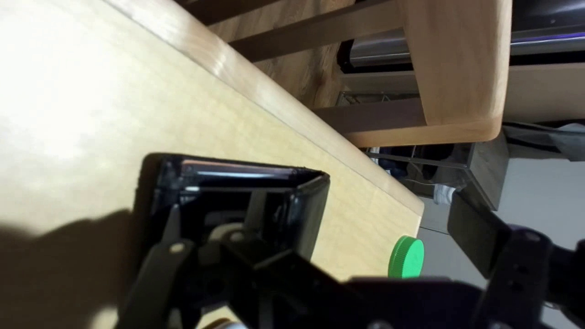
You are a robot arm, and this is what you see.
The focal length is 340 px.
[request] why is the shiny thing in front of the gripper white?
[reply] It's not white, the shiny thing in front of the gripper is black.
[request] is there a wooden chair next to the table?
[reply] Yes, there is.
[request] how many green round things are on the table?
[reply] There's one green round thing on the table.
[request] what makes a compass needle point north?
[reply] The needle is a small magnet that lines up with Earth's magnetic field.
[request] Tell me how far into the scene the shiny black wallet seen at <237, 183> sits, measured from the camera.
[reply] 17.9 cm
